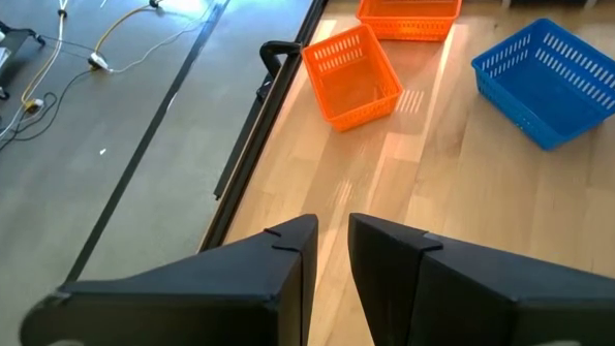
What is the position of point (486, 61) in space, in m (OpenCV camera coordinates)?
(0.245, -0.153, 0.462)

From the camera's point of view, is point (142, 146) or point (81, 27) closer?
point (142, 146)

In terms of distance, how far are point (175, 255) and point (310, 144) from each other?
105.6cm

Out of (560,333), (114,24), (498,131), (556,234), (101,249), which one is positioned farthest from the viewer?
(114,24)

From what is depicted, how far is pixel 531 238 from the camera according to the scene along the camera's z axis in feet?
1.30

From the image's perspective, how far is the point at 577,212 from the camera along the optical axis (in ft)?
1.29

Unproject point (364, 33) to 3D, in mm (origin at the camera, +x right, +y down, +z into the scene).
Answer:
(92, -226, 544)

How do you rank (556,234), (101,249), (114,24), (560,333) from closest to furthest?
1. (560,333)
2. (556,234)
3. (101,249)
4. (114,24)

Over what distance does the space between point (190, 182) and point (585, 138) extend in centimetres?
140.4

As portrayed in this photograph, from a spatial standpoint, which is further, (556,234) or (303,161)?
(303,161)

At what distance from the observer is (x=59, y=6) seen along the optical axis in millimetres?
2510

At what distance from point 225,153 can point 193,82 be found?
563mm

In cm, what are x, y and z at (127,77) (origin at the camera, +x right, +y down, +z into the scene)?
(-108.1, -57.2, 198.6)

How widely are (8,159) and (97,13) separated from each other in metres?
1.22

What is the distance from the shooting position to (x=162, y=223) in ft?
4.74

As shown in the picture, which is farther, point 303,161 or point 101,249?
point 101,249

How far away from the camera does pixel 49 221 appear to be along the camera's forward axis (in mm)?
1620

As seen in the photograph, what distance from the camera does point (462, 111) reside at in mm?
494

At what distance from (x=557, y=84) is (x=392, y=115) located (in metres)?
0.22

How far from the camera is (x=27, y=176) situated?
1.81 meters

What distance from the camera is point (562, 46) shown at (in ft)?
1.47

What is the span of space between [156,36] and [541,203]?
2306mm

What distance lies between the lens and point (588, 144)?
424mm
